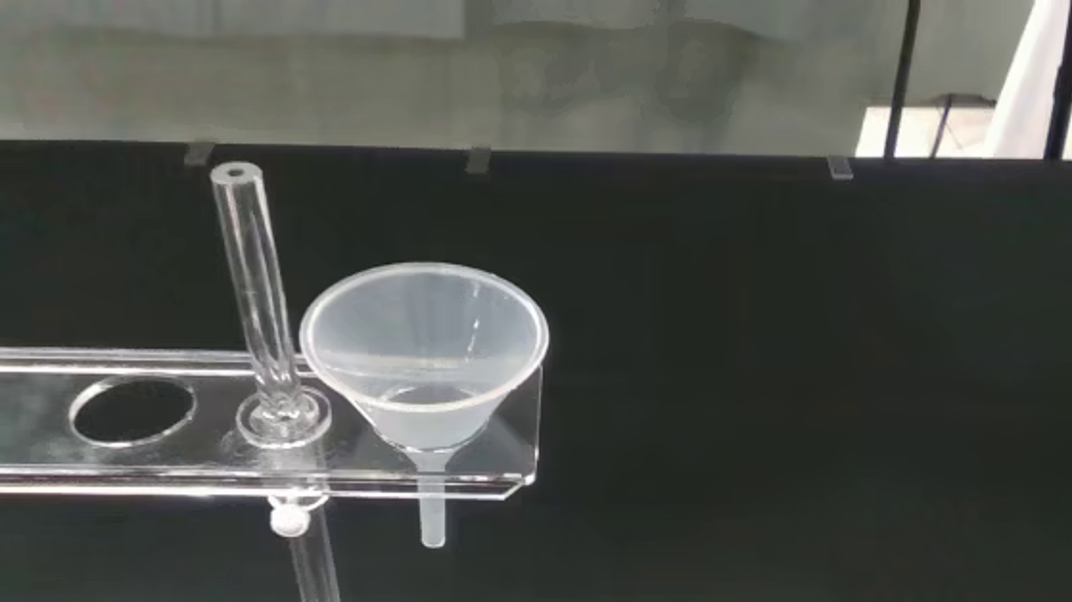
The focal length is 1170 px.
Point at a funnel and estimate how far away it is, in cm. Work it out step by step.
Pixel: (424, 344)
Opposite edges: (303, 325), (485, 423)
Span in the image = √((485 − 303)² + (423 − 325)²) = 207 px
True span ≈ 7.5 cm
Distance from the camera = focal length × true span / span in the image = 1170 × 7.5 / 207 = 42.4 cm
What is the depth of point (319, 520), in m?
0.485
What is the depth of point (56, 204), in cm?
90.7
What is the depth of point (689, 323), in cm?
83.0
